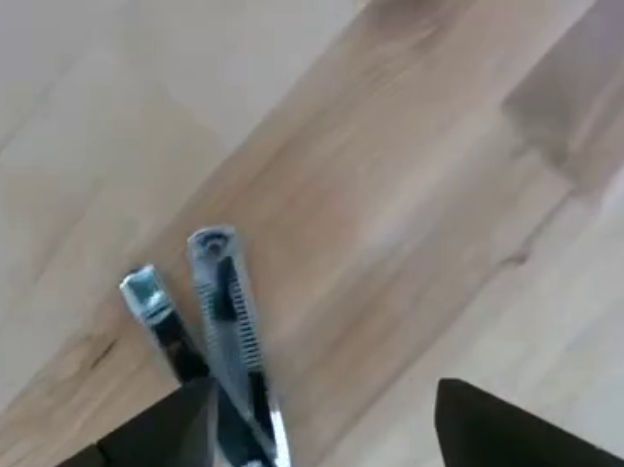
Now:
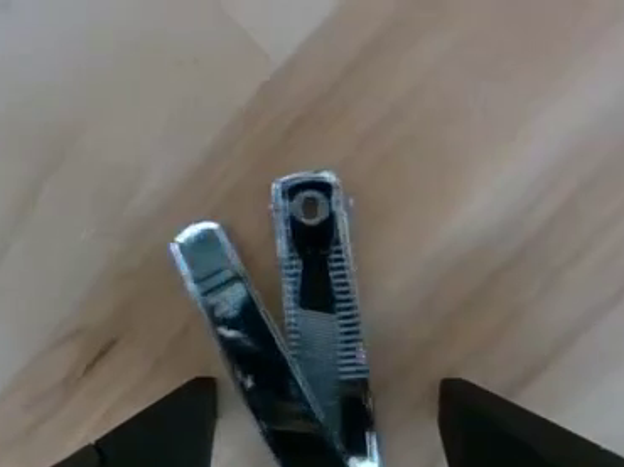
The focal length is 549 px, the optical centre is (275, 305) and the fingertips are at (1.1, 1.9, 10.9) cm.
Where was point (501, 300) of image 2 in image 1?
[387, 309]
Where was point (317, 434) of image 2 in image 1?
[234, 409]
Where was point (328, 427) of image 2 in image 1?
[241, 405]
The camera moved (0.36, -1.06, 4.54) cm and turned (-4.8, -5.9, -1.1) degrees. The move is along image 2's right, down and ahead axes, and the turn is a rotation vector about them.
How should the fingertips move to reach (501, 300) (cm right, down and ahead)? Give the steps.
Match in image 1: (387, 309)
Lens distortion: small
With the camera's turn undone = (387, 309) rotated by (4.8, 5.9, 1.1) degrees = (448, 265)
Disparity in x = 448 - 501 = -53 px
Pixels from centre = 448 - 275 = 173 px
Depth = (focal length * move right - pixels from centre * move ahead) / disparity = (549 * 0.36 - 173 * 4.54) / (-53) = (197.64 - 785.42) / (-53) = -587.78 / (-53) = 11.1 cm
Right of the camera = (x - centre x) * depth / focal length = (501 - 275) * 11.1 / 549 = 4.6 cm
Down from the camera = (y - centre y) * depth / focal length = (300 - 305) * 11.1 / 549 = -0.1 cm
From the fingertips = (right, down, depth) - fingertips = (4.6, -0.1, 11.1) - (1.1, 1.9, 10.9) = (3.5, -2.0, 0.2) cm
Between the fingers? maybe
